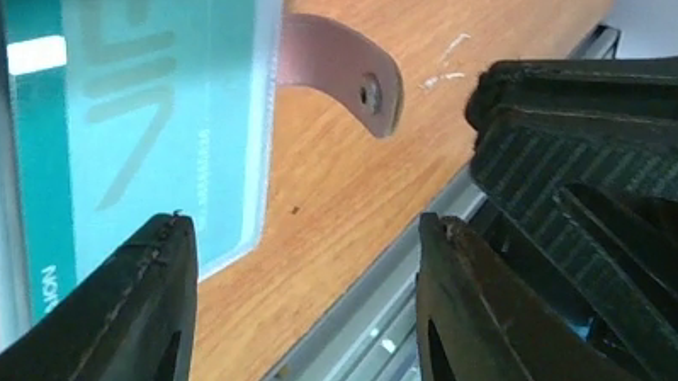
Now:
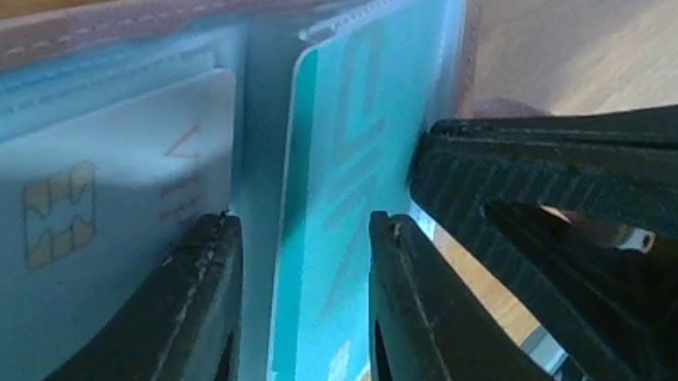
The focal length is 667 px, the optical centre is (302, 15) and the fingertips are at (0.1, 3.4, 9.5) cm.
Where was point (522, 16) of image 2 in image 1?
out of view
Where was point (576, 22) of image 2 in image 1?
out of view
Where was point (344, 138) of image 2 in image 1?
[101, 39]
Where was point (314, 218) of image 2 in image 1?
[73, 110]
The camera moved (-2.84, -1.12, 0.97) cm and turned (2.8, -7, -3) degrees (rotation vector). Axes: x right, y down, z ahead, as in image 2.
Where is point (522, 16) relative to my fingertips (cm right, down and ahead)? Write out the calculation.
In image 1: out of view, so can't triangulate
Estimated depth: about 17.8 cm
Right of the camera = (x - centre x) * depth / focal length = (522 - 302) * 17.8 / 667 = 5.9 cm
Down from the camera = (y - centre y) * depth / focal length = (16 - 15) * 17.8 / 667 = 0.0 cm
Offset = (right, down, depth) - fingertips = (5.9, 0.0, 17.8) - (0.1, 3.4, 9.5) = (5.8, -3.4, 8.3) cm
Between the fingers? no
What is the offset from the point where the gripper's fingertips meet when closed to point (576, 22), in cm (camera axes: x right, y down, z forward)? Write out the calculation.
In image 1: out of view, so can't triangulate
Estimated depth: about 21.0 cm
Right of the camera = (x - centre x) * depth / focal length = (576 - 302) * 21.0 / 667 = 8.6 cm
Down from the camera = (y - centre y) * depth / focal length = (22 - 15) * 21.0 / 667 = 0.2 cm
Offset = (right, down, depth) - fingertips = (8.6, 0.2, 21.0) - (0.1, 3.4, 9.5) = (8.5, -3.2, 11.5) cm
Between the fingers? no
